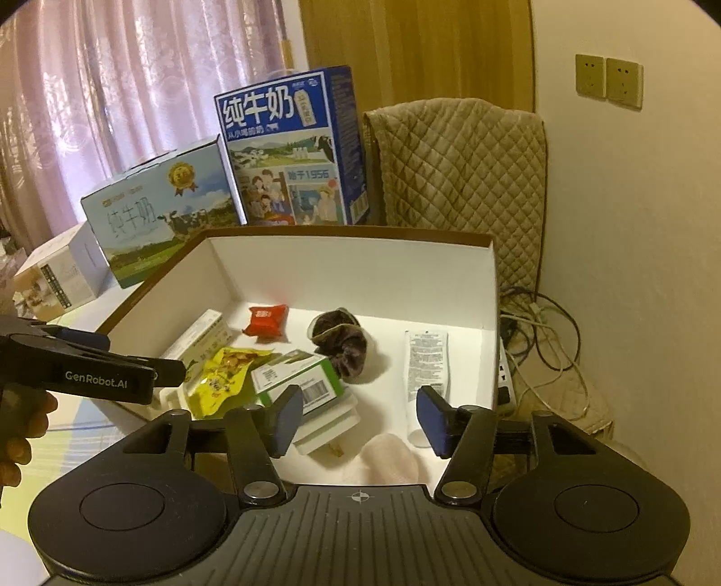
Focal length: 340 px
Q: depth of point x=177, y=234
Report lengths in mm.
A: 520 mm.
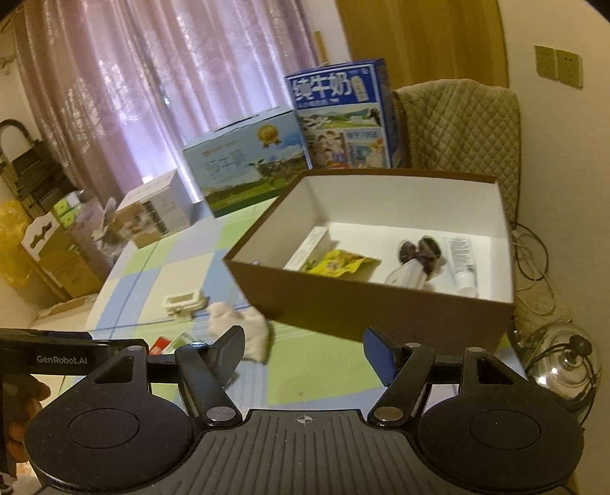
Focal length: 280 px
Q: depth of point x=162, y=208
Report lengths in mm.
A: 658 mm.
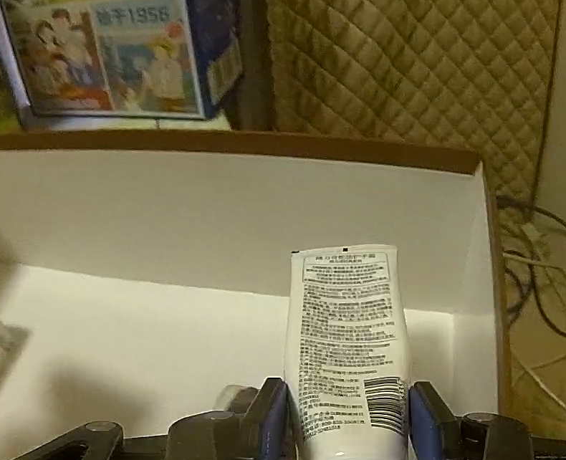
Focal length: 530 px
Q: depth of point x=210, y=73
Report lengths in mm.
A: 466 mm.
